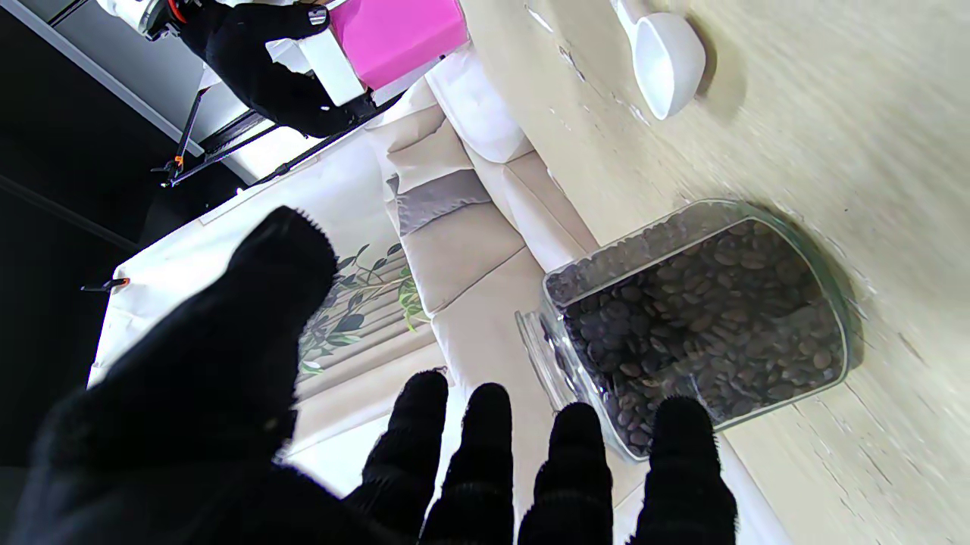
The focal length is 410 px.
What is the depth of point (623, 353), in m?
0.194
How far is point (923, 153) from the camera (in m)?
0.122
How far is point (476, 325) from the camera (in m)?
0.660
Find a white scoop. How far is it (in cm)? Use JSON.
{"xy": [668, 65], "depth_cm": 19.5}
